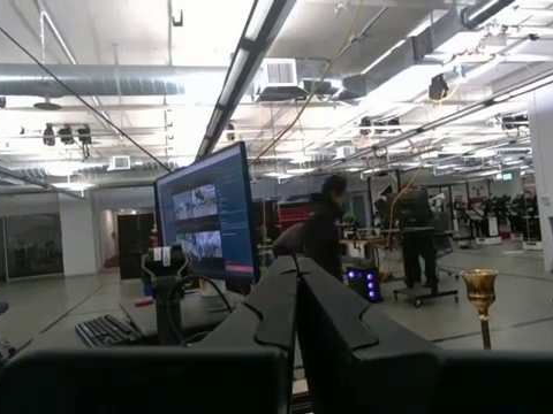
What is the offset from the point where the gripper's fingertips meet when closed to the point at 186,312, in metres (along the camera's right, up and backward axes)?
(-0.329, -0.358, -1.207)

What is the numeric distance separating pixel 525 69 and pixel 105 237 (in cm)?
575.5

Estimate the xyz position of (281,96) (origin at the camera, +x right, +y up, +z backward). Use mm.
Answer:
(48, 1111, -3743)

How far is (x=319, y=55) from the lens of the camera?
12.320ft

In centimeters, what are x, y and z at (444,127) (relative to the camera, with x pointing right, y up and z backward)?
(241.6, 115.5, -548.6)

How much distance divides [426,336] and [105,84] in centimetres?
372.5

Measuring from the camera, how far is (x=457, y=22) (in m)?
3.111

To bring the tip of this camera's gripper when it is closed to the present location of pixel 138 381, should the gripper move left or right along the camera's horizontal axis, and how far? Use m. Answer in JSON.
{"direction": "left", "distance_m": 0.018}

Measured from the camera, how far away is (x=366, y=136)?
5.372m

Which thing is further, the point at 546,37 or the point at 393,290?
the point at 393,290

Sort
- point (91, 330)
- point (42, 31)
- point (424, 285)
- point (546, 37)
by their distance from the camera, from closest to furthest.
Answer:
point (91, 330) → point (42, 31) → point (546, 37) → point (424, 285)

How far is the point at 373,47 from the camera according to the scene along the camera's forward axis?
3695 mm

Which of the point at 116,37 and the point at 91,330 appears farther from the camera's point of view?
the point at 116,37

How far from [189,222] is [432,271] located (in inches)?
166.02

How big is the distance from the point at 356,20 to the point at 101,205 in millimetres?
4143

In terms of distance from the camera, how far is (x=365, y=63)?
3.960m

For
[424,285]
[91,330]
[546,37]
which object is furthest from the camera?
[424,285]

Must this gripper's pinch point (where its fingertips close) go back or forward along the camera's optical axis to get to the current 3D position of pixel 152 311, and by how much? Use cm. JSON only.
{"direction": "forward", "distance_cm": 135.7}

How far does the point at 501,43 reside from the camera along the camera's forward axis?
3.510m

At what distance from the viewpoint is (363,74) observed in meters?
4.019

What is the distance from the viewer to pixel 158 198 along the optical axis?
162.5cm

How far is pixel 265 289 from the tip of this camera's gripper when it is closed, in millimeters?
29

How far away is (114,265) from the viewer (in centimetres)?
531.2

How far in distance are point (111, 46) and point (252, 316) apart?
3.790 meters

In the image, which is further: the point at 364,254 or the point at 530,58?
the point at 364,254

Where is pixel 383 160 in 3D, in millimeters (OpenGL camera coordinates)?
(1532, 672, -5461)

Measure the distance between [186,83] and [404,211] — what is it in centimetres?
318.2
